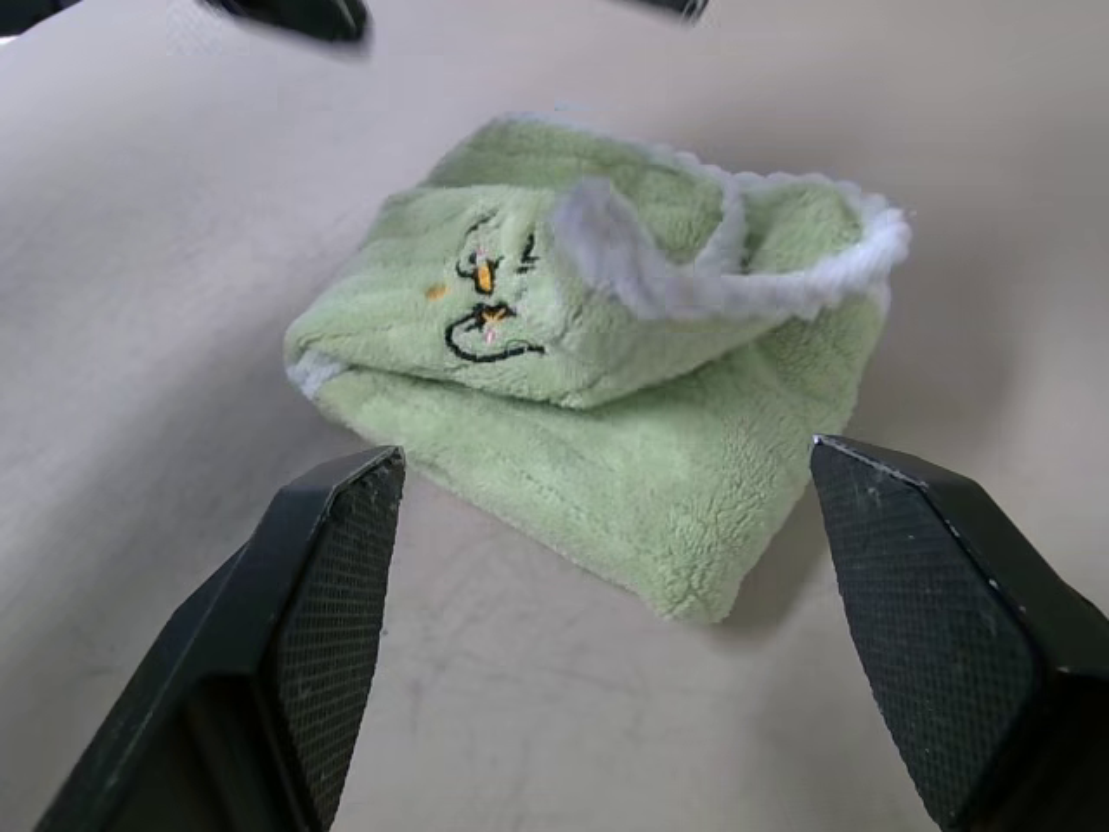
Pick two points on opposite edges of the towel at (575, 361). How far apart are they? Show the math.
Actual size ~ 10.9 cm
Edges: (489, 508), (695, 159)
Size in pixels = sqrt((695 - 489)**2 + (508 - 159)**2) = 405 px
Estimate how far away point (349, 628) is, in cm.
7.9
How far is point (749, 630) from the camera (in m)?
0.149
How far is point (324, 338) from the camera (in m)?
0.190
